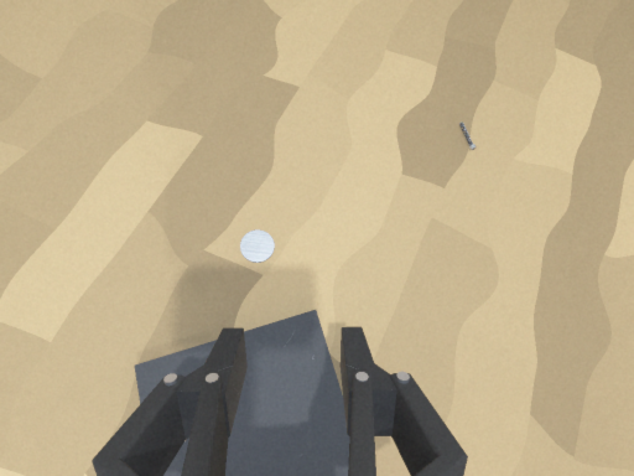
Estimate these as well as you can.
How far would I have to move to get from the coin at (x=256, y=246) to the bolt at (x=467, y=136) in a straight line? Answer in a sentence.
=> The coin at (x=256, y=246) and the bolt at (x=467, y=136) are 0.167 m apart.
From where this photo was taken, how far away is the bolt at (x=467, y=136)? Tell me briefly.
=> The bolt at (x=467, y=136) sits 0.252 m from the camera.
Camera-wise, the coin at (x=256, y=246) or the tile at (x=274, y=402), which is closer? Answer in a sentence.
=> Depth-wise, of the coin at (x=256, y=246) and the tile at (x=274, y=402), the nearer is the tile.
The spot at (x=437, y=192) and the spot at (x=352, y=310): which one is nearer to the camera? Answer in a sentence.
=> Of the spot at (x=437, y=192) and the spot at (x=352, y=310), nearest the camera position is the spot at (x=352, y=310).
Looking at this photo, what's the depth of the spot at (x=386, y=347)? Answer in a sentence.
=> Looking through the camera, the spot at (x=386, y=347) is about 0.201 m away.
